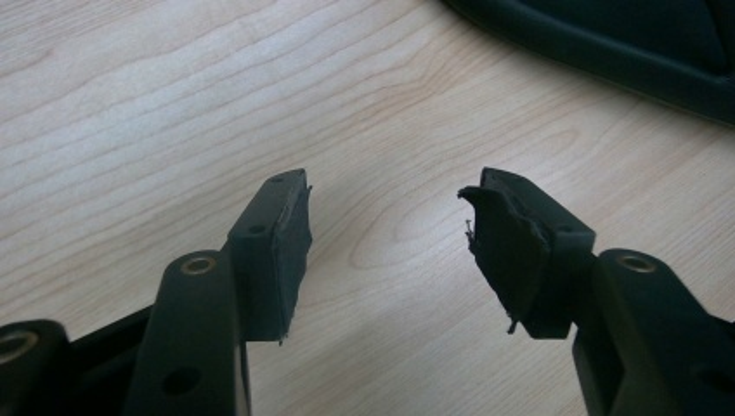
Find the distance between the spot at (136, 158) and the camera.

15 cm

Estimate the distance between the camera and the spot at (33, 349).

6 cm

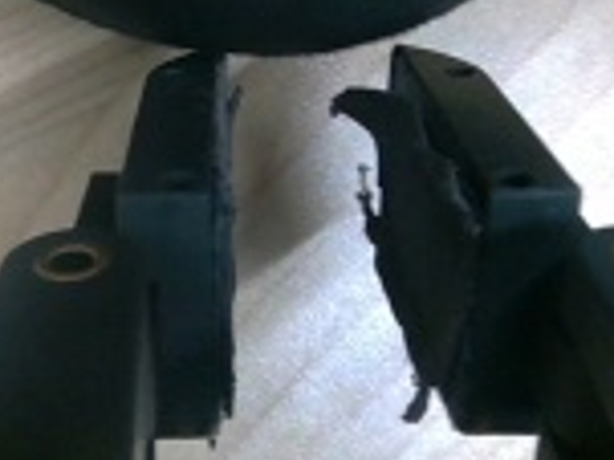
Find the distance between the spot at (67, 266) and the camera.

7 cm

Estimate the distance between the camera and the spot at (355, 368).

13 cm

